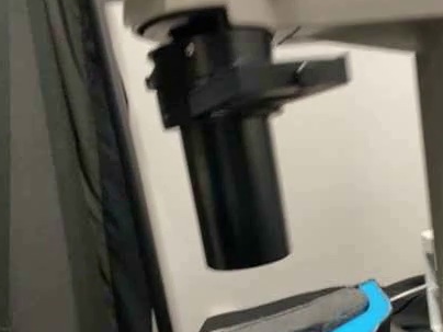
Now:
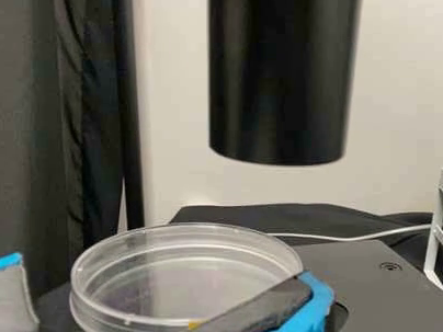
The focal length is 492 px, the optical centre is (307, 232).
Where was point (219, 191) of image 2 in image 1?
[237, 299]
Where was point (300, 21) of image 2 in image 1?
[243, 181]
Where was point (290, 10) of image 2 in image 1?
[235, 177]
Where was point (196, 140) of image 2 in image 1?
hidden
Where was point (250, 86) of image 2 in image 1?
[222, 221]
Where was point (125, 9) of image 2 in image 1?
[133, 166]
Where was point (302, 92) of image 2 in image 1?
[252, 218]
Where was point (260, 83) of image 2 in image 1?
[227, 219]
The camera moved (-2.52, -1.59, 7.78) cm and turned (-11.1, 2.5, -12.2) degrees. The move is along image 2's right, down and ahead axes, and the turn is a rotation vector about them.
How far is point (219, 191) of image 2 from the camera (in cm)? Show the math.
Same point in image 1: (237, 299)
Lens distortion: small
Corrected for the turn = (237, 299) rotated by (11.1, -2.5, 12.2) degrees = (213, 185)
Disparity in x = 213 - 219 = -6 px, too small to triangulate
Depth: about 73.6 cm
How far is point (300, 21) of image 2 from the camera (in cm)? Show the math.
Same point in image 1: (243, 181)
Lens distortion: small
Corrected for the turn = (243, 181) rotated by (11.1, -2.5, 12.2) degrees = (241, 66)
Disparity in x = 241 - 300 = -59 px
Pixels from centre = 241 - 307 = -66 px
Depth = (focal length * move right - pixels from centre * move ahead) / disparity = (492 * (-2.52) - (-66) * 7.78) / (-59) = (-1239.84 - (-513.48)) / (-59) = -726.36 / (-59) = 12.3 cm
